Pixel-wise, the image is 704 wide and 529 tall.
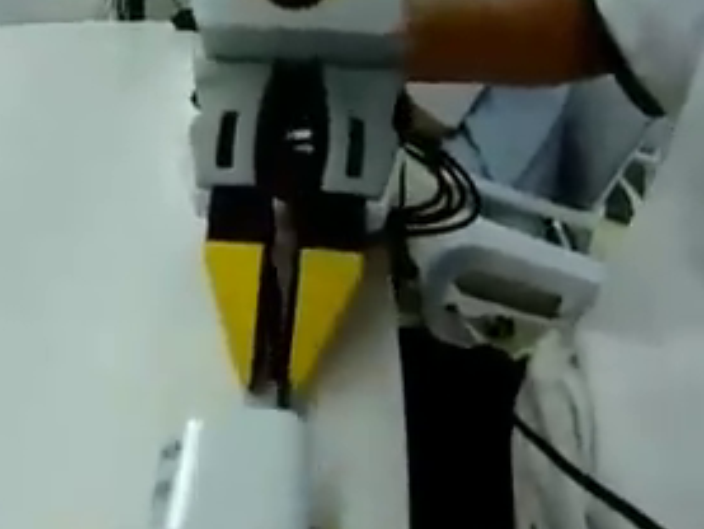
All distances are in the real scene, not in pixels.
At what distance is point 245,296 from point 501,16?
278 millimetres

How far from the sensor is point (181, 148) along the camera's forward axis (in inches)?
13.14

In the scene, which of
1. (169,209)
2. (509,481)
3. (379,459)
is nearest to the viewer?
(379,459)

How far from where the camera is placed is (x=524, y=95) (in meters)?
0.803

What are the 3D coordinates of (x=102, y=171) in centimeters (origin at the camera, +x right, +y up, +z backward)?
(-14.6, 5.8, -29.2)

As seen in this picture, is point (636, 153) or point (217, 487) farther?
point (636, 153)

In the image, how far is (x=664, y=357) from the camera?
263 mm

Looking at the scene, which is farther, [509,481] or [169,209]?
[509,481]

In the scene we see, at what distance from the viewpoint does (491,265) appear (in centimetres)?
47.4

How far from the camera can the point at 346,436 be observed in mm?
172

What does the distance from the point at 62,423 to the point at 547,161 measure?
2.882ft

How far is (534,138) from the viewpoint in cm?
81.9

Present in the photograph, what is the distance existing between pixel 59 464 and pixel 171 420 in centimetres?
3.9

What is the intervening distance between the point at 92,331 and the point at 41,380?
0.030 meters

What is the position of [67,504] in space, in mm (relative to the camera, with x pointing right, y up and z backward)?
(-78, -69, -126)

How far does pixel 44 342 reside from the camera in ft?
0.573

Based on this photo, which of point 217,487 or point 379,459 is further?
point 379,459

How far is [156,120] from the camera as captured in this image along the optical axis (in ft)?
1.217

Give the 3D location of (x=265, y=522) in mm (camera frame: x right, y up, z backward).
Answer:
(-16, -53, -100)

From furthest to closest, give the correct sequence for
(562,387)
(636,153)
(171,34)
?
(636,153)
(171,34)
(562,387)

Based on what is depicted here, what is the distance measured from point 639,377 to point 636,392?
1.0 centimetres

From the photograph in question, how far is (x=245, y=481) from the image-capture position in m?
0.108

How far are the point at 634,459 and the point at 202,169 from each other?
0.821 ft
